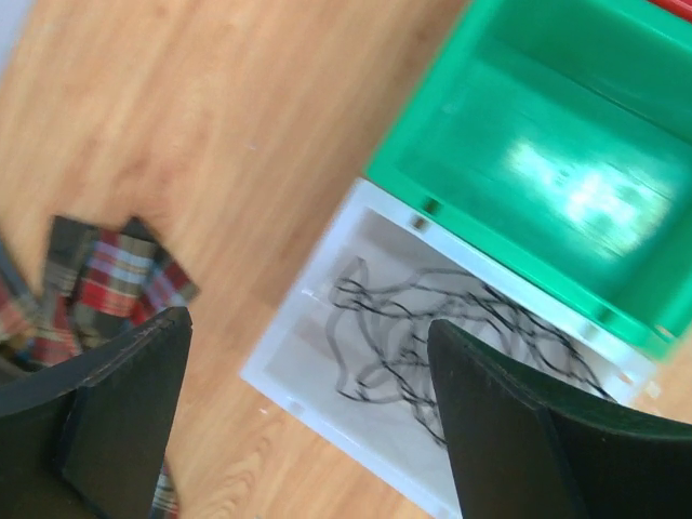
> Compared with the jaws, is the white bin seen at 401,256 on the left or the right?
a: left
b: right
b
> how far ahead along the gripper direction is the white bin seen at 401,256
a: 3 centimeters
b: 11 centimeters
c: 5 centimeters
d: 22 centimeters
b
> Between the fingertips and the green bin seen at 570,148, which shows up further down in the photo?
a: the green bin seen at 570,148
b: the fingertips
b
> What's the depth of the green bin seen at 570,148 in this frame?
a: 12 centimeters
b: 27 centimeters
b
